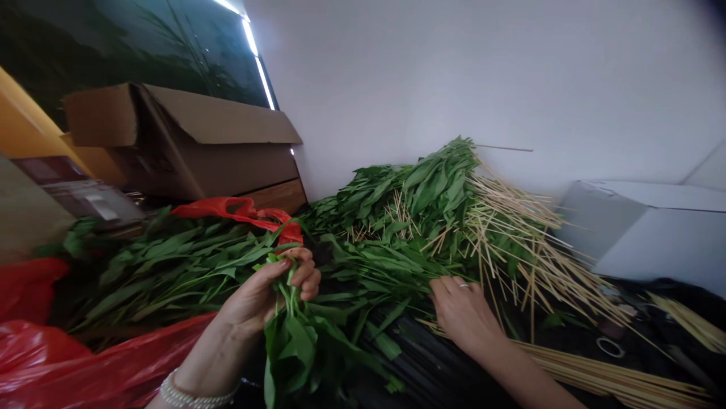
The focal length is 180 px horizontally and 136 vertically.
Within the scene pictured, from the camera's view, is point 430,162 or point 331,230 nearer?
point 430,162

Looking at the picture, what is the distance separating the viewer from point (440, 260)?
421 mm

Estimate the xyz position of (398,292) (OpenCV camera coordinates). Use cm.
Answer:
(5.7, 22.5, 35.2)

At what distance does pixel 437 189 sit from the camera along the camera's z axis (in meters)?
0.41

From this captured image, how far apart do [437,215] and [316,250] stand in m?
0.36

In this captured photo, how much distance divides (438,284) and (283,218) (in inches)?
12.47

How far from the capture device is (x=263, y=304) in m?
0.19

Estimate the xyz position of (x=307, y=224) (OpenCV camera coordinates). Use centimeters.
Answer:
(-23.3, 8.9, 66.4)

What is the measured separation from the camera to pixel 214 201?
13.37 inches

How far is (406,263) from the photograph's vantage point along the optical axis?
36.7 centimetres

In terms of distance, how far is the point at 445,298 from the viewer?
262 mm

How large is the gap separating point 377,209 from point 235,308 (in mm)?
470

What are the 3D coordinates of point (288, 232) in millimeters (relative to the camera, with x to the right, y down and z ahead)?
(-144, 59, 316)

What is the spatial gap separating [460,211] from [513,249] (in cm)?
14.9

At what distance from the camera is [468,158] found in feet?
1.49

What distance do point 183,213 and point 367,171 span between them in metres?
0.49

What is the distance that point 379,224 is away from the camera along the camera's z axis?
57.2 cm

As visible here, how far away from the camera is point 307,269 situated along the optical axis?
185 millimetres

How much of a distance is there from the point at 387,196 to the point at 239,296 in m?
0.50
